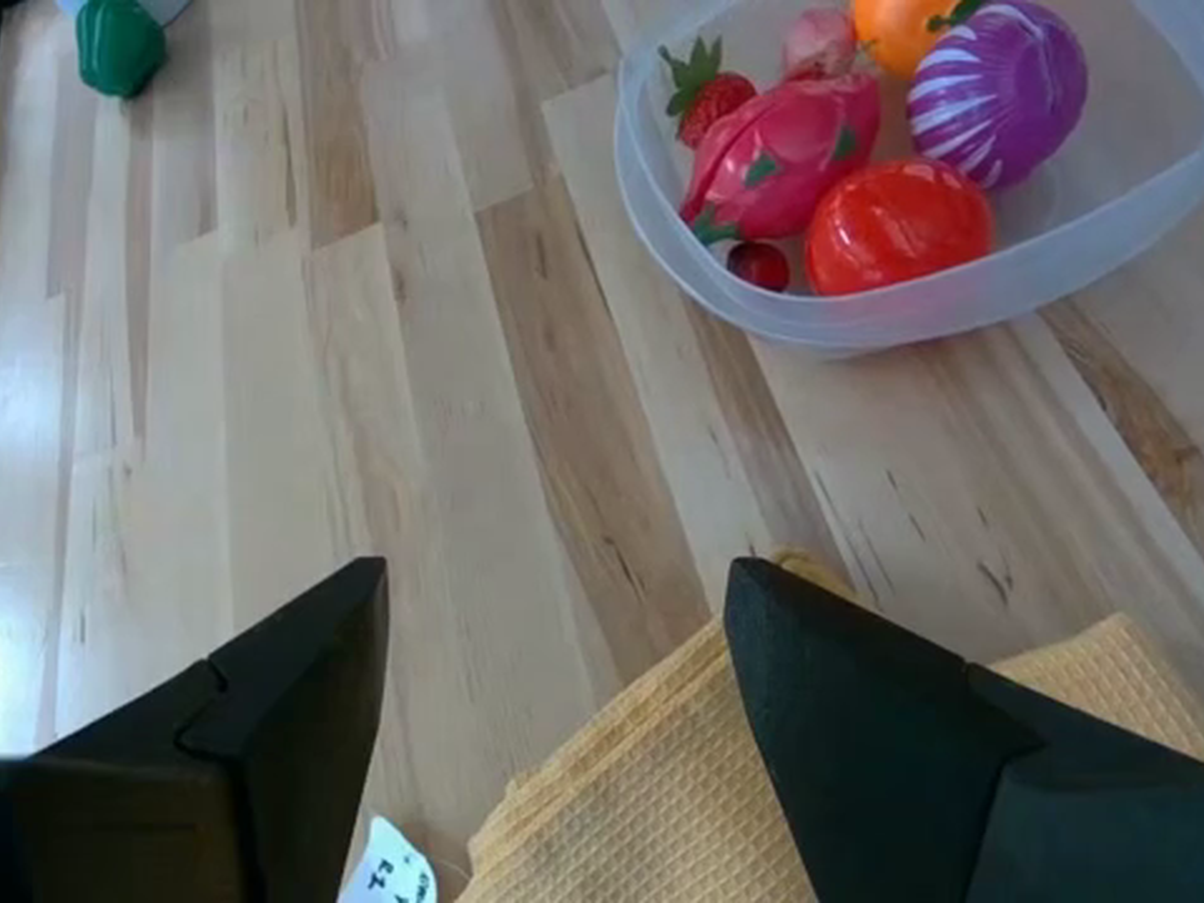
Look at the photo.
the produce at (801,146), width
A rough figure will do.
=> ~0.04 m.
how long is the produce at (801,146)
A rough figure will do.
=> ~0.07 m.
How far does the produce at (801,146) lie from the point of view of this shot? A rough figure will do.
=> ~0.27 m.
